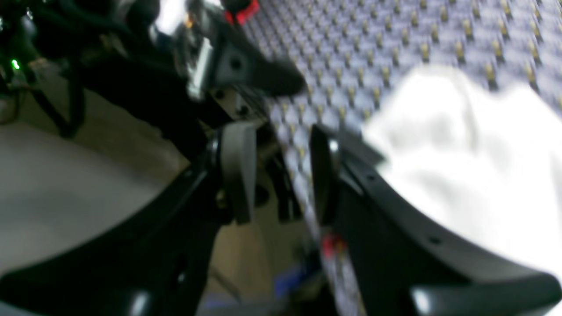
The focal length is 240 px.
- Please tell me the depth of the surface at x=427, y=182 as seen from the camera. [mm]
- 180 millimeters
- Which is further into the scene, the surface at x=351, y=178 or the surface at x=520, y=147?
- the surface at x=520, y=147
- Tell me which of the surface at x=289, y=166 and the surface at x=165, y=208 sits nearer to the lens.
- the surface at x=165, y=208
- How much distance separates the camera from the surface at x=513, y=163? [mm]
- 159 millimeters
